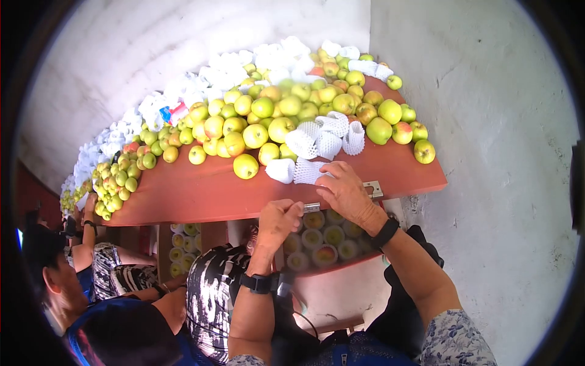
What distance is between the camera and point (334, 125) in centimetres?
43.9

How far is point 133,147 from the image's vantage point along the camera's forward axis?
647mm

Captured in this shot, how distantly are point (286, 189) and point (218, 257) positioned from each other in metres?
0.252

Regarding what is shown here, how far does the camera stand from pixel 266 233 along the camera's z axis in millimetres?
321

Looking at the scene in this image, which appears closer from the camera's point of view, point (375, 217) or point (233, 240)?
point (375, 217)

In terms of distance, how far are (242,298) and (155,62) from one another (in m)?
1.165

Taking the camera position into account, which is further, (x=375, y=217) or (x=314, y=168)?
(x=314, y=168)

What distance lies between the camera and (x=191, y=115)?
52.8 cm

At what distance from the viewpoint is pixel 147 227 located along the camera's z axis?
2.779 feet

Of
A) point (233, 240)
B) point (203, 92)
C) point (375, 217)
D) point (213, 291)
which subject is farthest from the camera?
point (233, 240)

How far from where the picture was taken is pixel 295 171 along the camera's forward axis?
1.458 ft

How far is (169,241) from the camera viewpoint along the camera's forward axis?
0.706 meters

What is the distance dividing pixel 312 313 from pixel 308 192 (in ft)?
1.872

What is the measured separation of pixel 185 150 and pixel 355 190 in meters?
0.628

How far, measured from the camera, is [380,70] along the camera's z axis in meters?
0.584

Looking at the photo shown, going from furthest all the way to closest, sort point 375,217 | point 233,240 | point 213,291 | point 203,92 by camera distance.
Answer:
1. point 233,240
2. point 203,92
3. point 213,291
4. point 375,217

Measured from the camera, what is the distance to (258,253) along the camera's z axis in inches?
12.22

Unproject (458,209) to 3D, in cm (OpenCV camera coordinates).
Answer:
(45.4, 6.3, 39.0)

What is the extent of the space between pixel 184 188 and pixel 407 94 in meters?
0.866

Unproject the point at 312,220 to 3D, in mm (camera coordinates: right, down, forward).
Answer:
(46, 131, 734)

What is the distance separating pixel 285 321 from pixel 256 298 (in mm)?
130

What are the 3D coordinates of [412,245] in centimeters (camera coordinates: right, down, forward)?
(20.0, 10.3, 27.9)

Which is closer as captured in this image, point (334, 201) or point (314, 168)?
point (334, 201)
